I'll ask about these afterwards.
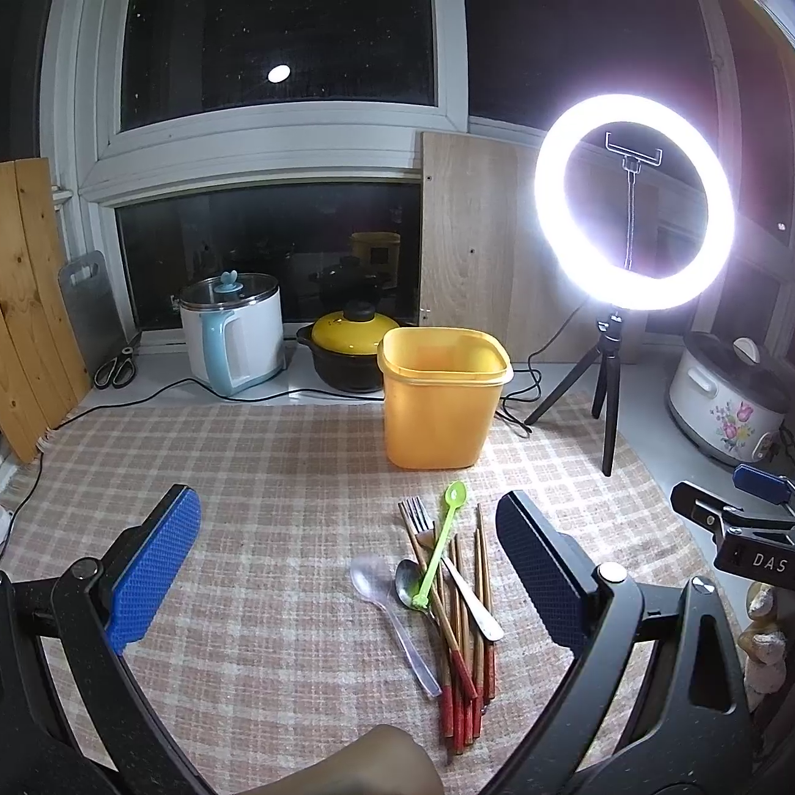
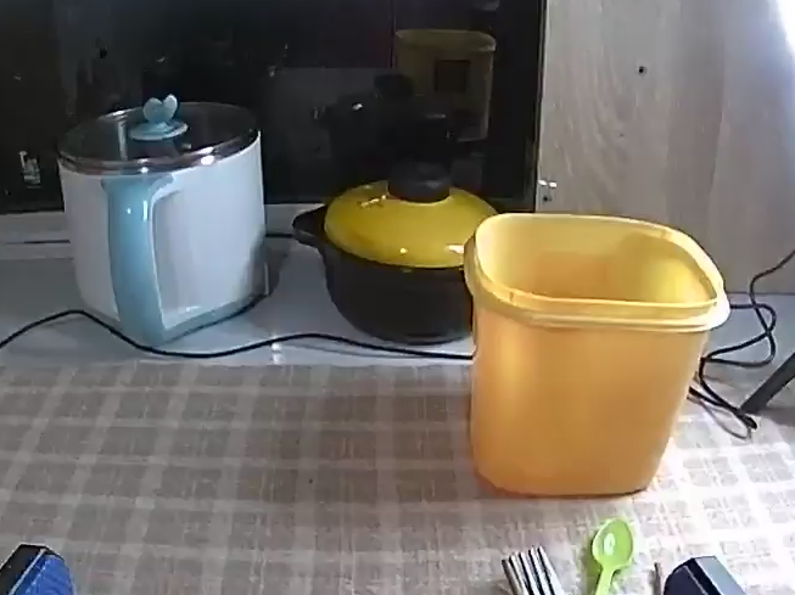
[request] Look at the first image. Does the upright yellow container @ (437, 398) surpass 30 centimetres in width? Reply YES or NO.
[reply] NO
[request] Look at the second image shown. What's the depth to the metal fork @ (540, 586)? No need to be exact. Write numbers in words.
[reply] Thirty-nine centimetres
